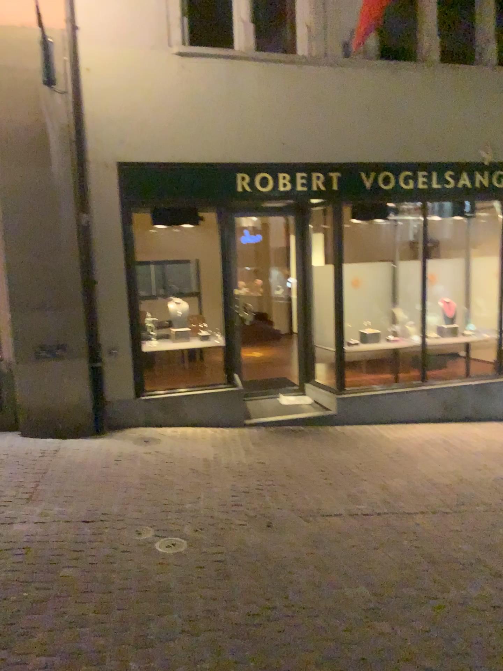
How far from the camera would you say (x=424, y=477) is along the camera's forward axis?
4.82m

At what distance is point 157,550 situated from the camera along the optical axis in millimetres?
3348

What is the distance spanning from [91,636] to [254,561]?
1.08m

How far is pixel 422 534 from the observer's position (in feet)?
12.2

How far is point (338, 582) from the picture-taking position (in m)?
3.09

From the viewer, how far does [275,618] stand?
107 inches

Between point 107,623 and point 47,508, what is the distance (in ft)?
4.82

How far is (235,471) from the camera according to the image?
4.80m

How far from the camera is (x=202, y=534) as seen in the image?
360cm

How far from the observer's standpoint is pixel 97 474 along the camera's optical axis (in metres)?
4.53

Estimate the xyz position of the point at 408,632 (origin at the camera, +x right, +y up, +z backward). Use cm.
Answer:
(76, -145, -267)

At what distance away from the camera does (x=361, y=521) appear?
12.8 feet

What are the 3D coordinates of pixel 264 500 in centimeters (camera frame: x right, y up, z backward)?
(11, -130, -421)

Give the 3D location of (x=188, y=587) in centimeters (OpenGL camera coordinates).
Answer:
(-33, -138, -296)
